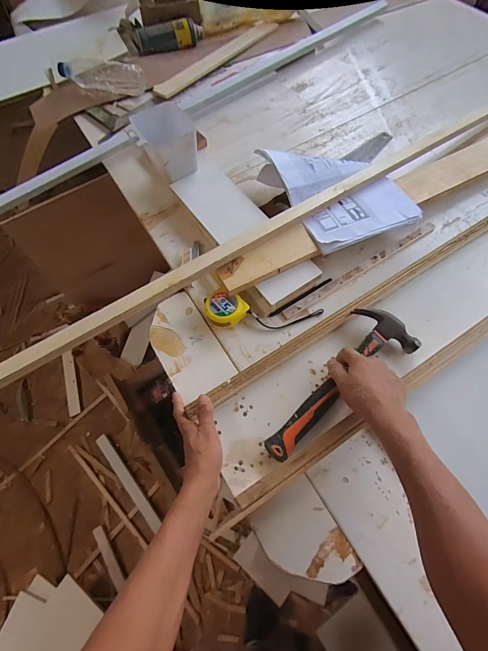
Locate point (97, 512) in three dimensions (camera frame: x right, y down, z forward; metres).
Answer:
(-0.522, 0.667, 1.147)

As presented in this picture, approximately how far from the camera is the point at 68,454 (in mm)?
1251

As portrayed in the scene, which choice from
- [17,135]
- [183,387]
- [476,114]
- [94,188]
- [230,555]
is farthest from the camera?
[17,135]

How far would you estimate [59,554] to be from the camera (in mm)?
1106

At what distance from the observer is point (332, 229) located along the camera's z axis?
56.7 centimetres

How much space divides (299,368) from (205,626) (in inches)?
40.91

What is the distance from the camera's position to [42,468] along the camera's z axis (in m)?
1.246

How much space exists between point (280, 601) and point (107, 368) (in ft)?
3.157

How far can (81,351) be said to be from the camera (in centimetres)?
144.3

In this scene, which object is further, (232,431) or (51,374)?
(51,374)

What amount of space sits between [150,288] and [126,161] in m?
0.425

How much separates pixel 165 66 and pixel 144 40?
75 mm

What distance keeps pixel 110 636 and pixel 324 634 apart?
91.7 cm

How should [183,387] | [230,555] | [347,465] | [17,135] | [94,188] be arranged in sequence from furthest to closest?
[17,135], [94,188], [230,555], [183,387], [347,465]

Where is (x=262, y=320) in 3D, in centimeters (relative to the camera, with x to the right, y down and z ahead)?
(3.2, -0.9, 56.1)

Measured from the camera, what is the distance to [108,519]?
3.720ft

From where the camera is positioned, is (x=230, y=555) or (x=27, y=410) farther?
(x=27, y=410)

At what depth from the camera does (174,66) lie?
917 millimetres

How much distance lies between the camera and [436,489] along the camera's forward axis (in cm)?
30.5

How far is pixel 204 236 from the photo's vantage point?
25.28 inches

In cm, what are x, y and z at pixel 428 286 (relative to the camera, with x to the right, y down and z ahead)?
(31.6, -6.6, 54.9)

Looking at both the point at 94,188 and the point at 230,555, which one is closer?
the point at 230,555

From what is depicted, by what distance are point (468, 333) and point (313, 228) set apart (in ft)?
0.978
